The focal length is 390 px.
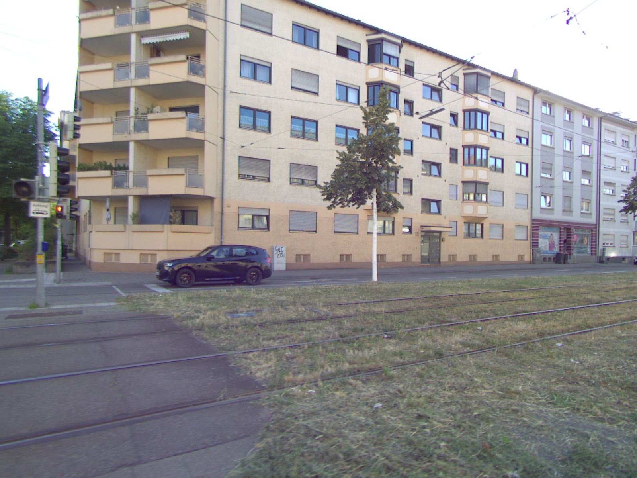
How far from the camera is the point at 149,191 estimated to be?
65.8 ft

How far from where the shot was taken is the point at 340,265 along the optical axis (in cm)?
2559

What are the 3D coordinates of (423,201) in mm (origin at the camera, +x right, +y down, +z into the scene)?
(8476, -2914, 32163)

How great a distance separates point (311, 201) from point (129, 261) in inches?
428

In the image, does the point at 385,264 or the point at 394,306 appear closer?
the point at 394,306

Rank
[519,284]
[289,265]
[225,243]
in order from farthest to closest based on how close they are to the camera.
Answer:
[289,265], [225,243], [519,284]

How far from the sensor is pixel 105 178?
2055 cm

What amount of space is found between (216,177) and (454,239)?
1966cm

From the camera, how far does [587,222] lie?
4284 cm

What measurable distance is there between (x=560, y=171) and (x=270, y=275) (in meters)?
36.1

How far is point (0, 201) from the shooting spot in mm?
34248

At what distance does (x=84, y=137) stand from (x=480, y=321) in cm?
2175

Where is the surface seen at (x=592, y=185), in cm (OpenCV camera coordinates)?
(2940, -551, 4324)

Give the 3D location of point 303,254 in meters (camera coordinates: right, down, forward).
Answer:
(-0.92, 0.92, 24.38)

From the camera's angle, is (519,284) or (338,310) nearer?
(338,310)

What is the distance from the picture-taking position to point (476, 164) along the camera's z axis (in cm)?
3181

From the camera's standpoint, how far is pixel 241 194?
2213 centimetres

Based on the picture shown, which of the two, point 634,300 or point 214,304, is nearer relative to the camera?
point 214,304

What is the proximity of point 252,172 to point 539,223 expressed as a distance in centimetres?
2943

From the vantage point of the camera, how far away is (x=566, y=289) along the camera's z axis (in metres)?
13.3

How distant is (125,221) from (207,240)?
434cm

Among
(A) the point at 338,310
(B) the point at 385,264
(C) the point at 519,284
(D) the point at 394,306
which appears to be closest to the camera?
(A) the point at 338,310

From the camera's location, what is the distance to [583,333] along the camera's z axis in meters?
6.58
